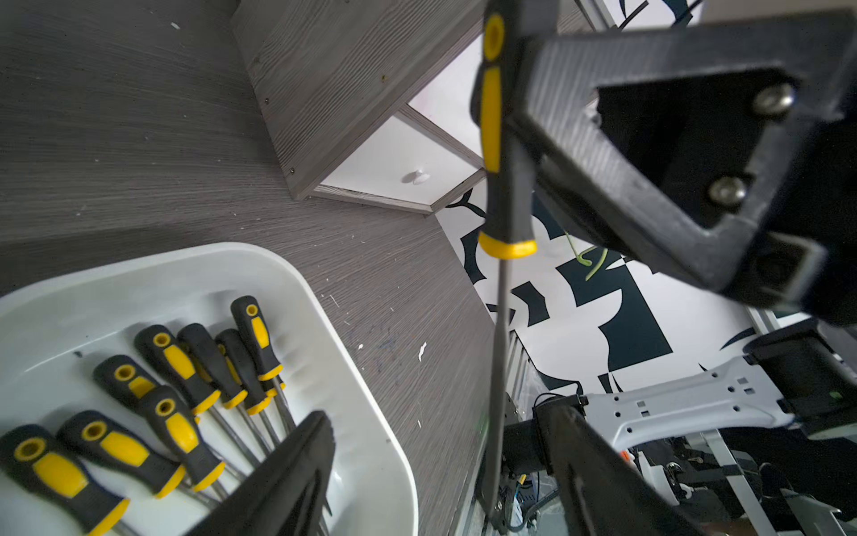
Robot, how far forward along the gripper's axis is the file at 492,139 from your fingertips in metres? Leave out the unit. 0.010
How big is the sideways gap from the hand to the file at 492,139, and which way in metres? right: 0.013
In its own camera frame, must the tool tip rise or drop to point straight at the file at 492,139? up
